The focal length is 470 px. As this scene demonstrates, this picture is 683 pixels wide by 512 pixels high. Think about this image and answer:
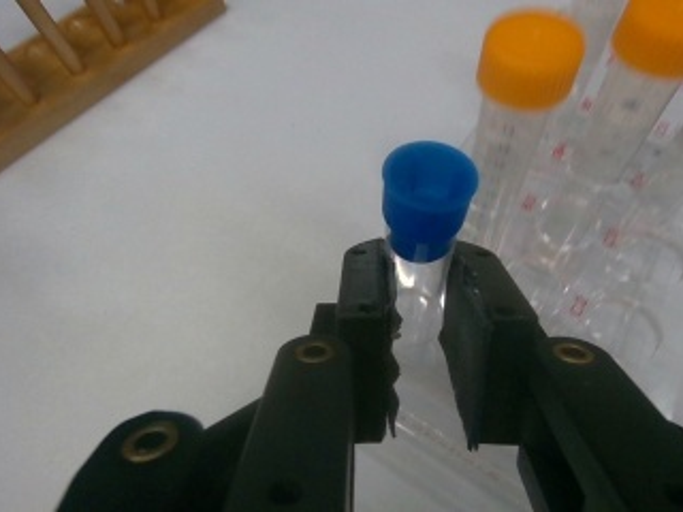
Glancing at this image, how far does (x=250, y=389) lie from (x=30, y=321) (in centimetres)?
10.9

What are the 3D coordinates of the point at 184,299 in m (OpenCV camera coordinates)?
(-0.069, 0.019, 0.211)

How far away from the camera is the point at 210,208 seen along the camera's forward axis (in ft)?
0.774

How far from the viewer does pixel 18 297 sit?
8.72 inches

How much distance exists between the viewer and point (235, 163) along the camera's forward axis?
0.249 metres

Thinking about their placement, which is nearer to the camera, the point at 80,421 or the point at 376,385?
the point at 376,385

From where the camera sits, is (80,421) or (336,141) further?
(336,141)

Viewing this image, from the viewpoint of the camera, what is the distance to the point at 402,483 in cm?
16.2

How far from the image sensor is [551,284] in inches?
7.30

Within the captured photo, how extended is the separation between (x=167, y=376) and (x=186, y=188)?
9.8 cm

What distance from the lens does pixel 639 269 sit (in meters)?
0.189

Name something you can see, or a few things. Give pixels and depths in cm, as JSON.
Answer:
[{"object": "blue-capped tube", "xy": [427, 203], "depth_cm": 6.5}]

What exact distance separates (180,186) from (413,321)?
0.185m

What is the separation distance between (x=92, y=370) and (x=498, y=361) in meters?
0.182

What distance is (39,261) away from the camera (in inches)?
9.10

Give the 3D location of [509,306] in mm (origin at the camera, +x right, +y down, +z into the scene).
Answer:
(28, 8, 76)

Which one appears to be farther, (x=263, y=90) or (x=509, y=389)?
(x=263, y=90)

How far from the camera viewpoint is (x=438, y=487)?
6.29 inches
